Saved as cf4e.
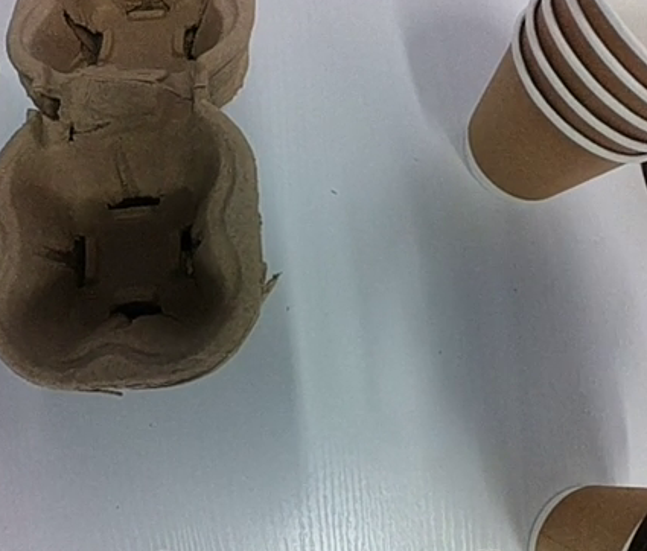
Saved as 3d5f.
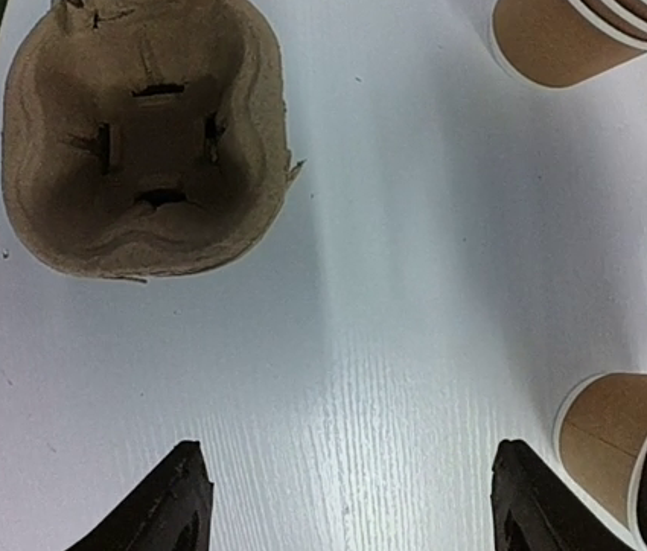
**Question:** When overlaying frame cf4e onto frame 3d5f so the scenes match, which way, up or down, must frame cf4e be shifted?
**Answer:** up

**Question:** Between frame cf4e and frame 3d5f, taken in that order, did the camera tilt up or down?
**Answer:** down

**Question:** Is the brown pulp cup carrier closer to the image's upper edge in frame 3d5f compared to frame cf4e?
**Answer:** yes

